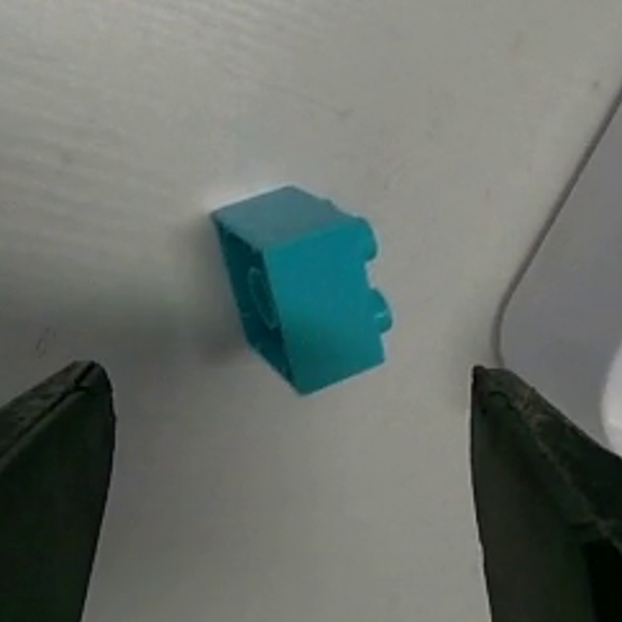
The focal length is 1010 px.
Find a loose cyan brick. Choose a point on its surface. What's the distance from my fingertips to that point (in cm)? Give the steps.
Where the fingertips would meet: at (287, 389), depth ~ 14.9 cm
Loose cyan brick: at (305, 295), depth ~ 18.8 cm
Forward = object depth - fingertip depth = 18.8 - 14.9 = 3.9 cm
Right of the fingertips ~ 0.2 cm
Down from the fingertips ~ -1.3 cm
Distance = sqrt(forward**2 + right**2 + down**2) = sqrt(3.9**2 + 0.2**2 + (-1.3)**2) = 4.1 cm
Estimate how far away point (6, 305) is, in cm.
19.8
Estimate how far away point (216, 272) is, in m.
0.214
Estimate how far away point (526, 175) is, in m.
0.238
